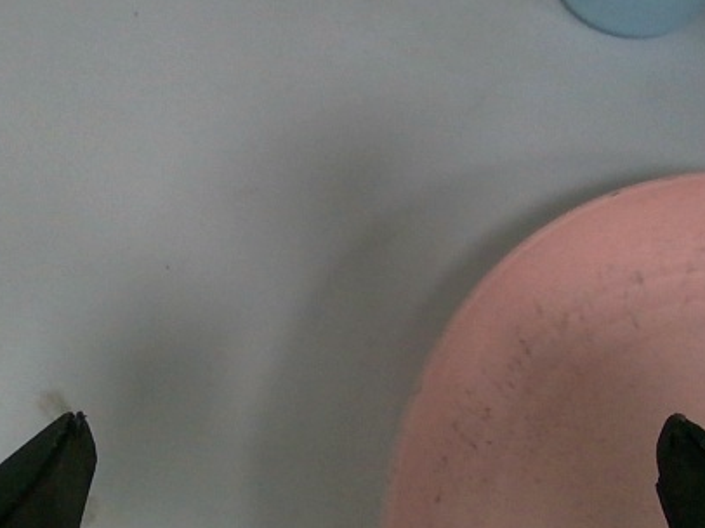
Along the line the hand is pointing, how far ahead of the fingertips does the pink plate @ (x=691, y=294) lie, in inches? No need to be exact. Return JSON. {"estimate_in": 4}
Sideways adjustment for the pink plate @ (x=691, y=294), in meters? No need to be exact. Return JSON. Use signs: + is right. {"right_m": 0.11}
